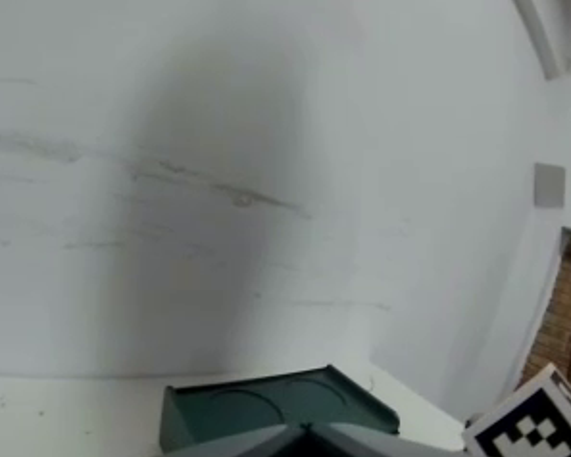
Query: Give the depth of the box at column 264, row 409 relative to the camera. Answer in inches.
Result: Roughly 10.6 inches from the viewpoint.
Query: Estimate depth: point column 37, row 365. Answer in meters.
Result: Looks like 0.282 meters.
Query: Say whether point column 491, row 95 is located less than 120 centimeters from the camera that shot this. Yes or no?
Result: Yes.
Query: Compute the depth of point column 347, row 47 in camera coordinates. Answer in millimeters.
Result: It's about 472 millimeters away.
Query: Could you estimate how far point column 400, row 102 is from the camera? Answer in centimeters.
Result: Approximately 56.0 centimeters.
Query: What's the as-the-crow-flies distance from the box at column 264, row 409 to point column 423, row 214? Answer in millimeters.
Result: I'd say 572 millimeters.
